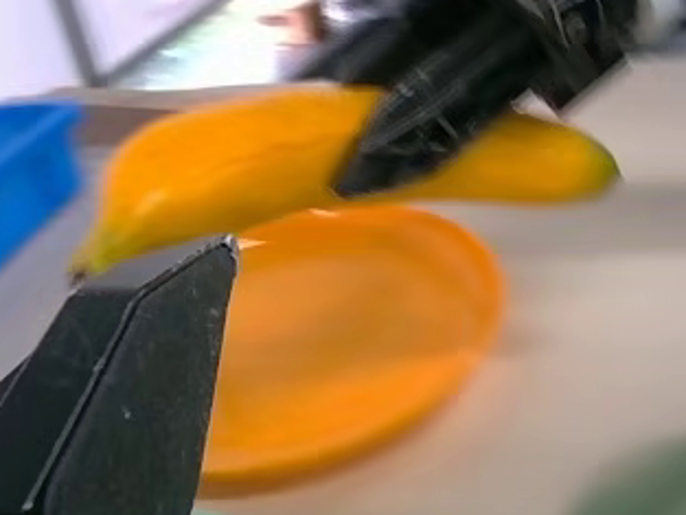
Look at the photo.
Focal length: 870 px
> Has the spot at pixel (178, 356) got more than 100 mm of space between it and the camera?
No
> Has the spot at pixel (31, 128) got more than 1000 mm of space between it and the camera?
No
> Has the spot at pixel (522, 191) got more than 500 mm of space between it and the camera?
No
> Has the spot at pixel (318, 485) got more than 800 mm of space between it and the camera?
No
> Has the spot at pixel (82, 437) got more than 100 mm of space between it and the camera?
No
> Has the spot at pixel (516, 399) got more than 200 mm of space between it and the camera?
Yes
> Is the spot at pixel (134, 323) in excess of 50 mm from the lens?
Yes
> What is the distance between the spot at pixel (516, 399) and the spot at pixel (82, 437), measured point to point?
286 mm
